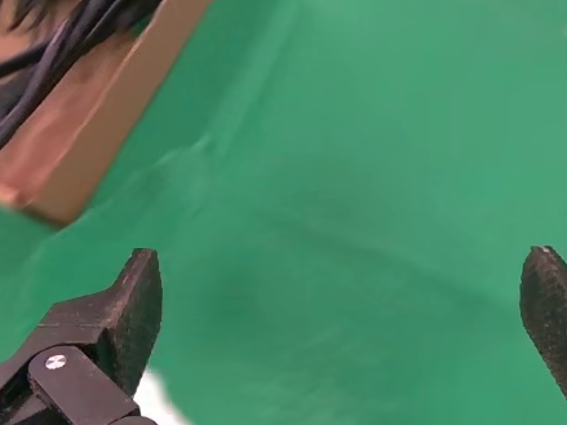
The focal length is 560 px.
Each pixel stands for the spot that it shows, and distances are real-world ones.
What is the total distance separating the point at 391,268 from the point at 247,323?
83 millimetres

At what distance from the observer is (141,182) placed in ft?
1.09

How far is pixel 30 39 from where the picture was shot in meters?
0.37

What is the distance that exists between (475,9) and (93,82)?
0.781ft

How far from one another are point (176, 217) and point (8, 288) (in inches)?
4.08

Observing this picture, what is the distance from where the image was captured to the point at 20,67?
334 millimetres

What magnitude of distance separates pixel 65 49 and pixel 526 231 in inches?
10.89

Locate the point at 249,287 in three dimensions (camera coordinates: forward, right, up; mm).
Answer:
(307, -18, -41)

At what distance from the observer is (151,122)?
343 mm

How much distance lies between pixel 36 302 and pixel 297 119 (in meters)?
0.18

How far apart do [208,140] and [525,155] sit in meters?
0.18

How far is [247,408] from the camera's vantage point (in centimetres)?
28.9

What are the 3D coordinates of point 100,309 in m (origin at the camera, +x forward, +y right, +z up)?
(0.123, -0.040, -0.021)

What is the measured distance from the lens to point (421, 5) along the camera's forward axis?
34.4 centimetres

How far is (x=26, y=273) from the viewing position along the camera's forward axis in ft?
1.07

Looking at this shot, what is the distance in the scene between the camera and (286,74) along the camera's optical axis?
1.121 feet

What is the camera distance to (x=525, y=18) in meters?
0.33

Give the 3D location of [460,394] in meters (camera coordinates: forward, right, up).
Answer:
(0.278, 0.090, -0.092)
